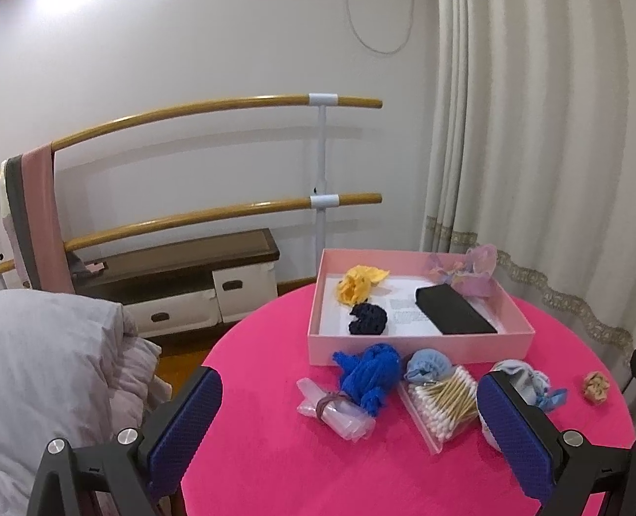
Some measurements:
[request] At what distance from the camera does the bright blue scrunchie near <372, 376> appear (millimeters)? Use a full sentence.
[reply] The depth of the bright blue scrunchie near <372, 376> is 328 millimetres.
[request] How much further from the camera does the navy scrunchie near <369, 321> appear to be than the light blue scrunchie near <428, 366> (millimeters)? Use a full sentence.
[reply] The additional distance from the camera to the navy scrunchie near <369, 321>, beyond the light blue scrunchie near <428, 366>, is 110 millimetres.
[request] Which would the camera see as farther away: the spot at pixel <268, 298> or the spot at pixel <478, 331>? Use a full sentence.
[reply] Of the spot at pixel <268, 298> and the spot at pixel <478, 331>, the one with the larger depth is the spot at pixel <268, 298>.
